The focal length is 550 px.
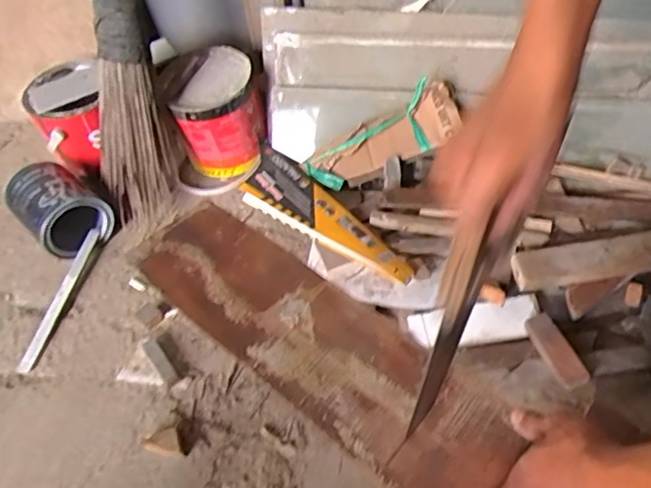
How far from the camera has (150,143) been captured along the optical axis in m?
0.875

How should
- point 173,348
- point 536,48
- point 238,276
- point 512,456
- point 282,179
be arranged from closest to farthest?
1. point 536,48
2. point 512,456
3. point 238,276
4. point 173,348
5. point 282,179

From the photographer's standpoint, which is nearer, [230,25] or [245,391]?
[245,391]

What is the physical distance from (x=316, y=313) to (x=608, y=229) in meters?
0.531

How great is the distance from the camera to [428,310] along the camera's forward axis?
76.6 centimetres

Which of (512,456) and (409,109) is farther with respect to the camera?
(409,109)

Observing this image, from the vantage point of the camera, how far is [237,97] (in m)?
0.875

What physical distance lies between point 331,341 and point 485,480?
0.576 feet

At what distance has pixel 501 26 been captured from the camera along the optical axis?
82.8cm

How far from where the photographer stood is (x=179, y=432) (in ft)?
2.267

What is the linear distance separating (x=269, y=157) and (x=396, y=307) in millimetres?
333

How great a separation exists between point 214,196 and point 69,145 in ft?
0.777

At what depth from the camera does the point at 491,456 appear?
431 millimetres

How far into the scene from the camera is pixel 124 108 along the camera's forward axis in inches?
32.62

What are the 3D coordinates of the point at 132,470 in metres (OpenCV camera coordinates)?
(-0.234, 0.276, 0.693)

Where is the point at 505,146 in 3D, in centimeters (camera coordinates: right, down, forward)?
(10.0, -5.4, 30.3)

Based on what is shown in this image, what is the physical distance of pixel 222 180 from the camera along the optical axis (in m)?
0.988

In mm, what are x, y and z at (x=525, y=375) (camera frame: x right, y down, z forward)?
(257, 168, 693)

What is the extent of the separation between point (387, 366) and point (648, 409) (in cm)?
40.5

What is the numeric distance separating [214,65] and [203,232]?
41.3cm

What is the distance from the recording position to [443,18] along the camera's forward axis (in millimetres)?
856

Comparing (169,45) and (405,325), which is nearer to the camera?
(405,325)

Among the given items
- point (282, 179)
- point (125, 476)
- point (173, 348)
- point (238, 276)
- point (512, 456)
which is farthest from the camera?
point (282, 179)
